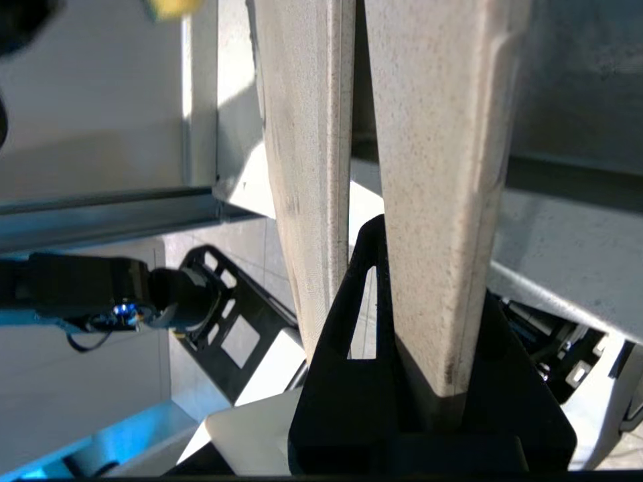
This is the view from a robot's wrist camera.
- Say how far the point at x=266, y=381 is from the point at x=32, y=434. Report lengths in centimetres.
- roughly 261.2 centimetres
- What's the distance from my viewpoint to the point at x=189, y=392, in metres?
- roughly 2.809 metres
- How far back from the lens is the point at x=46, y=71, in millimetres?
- roughly 542 millimetres
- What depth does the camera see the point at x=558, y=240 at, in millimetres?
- roughly 348 millimetres
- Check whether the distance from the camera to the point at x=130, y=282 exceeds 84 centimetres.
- no
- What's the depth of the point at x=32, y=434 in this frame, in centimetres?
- roughly 252.1 centimetres
